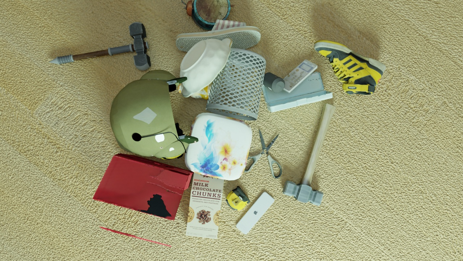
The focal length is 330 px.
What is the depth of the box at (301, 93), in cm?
104.3
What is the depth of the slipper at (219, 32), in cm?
103.0
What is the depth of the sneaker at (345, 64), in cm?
103.6
